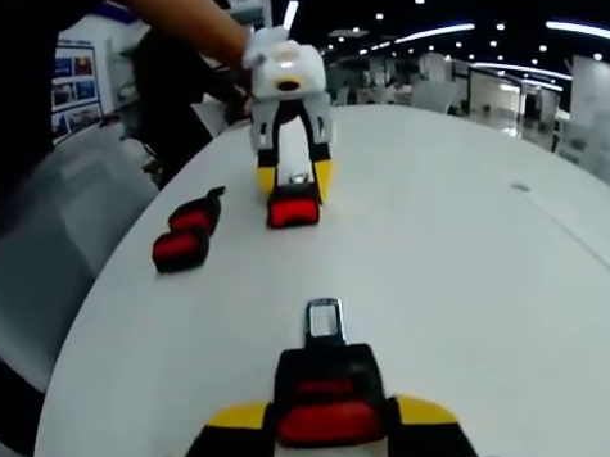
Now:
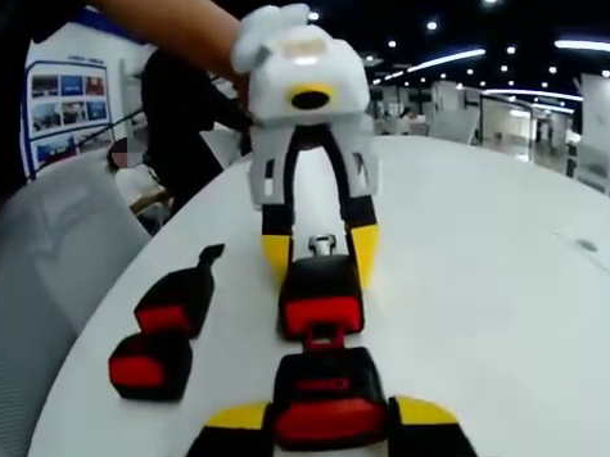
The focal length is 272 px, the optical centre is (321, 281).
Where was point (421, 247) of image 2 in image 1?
[373, 182]
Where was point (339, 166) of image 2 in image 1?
[308, 125]
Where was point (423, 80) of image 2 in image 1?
[410, 51]
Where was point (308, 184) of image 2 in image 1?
[288, 139]
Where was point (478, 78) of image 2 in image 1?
[467, 52]
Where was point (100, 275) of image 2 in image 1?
[121, 218]
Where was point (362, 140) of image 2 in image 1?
[323, 109]
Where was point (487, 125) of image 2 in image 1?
[475, 97]
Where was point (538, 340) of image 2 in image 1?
[452, 233]
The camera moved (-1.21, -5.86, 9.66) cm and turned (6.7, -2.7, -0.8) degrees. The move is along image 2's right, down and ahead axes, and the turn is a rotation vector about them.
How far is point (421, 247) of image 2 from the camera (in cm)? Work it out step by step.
Match in image 1: (373, 182)
Lens distortion: too large to triangulate
Estimated depth ≈ 26.2 cm
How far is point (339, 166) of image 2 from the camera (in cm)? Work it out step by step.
Match in image 1: (308, 125)
Lens distortion: too large to triangulate
Estimated depth ≈ 18.2 cm
